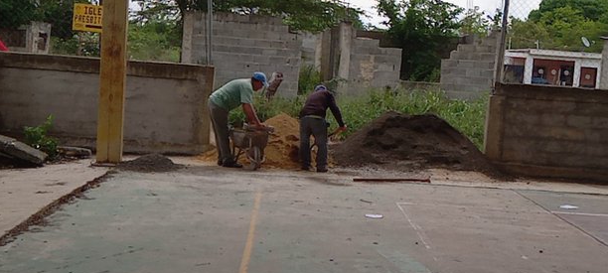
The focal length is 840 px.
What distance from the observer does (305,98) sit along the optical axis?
1772 centimetres

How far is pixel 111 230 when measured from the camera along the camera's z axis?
27.0 feet

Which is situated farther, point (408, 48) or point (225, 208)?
point (408, 48)

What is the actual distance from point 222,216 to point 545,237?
3580 millimetres

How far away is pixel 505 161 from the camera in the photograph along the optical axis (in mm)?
14811

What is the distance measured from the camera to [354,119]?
55.0ft

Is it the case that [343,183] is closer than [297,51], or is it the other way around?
[343,183]

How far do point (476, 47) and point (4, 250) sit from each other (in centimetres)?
1494

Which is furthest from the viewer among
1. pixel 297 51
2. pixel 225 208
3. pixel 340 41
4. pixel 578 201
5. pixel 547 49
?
pixel 547 49

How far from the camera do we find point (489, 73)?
19.7 meters

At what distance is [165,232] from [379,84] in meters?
12.1

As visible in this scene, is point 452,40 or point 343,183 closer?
point 343,183

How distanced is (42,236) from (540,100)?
9.62 metres

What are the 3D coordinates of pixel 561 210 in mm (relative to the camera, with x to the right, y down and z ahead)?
(3495, 1010, 11299)

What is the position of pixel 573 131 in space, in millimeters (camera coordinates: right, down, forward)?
(4767, -88, 14721)

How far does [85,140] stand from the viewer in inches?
589

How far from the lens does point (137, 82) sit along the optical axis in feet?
48.9

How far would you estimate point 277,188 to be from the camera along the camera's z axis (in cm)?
1176

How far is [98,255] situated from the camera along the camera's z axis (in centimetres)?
718

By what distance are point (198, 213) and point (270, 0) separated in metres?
17.0

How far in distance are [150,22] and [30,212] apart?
12.2 m

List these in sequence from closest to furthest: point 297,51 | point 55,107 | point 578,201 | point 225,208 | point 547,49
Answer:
point 225,208
point 578,201
point 55,107
point 297,51
point 547,49

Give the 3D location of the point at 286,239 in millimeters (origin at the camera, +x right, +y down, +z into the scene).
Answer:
(-168, 1007, 8182)
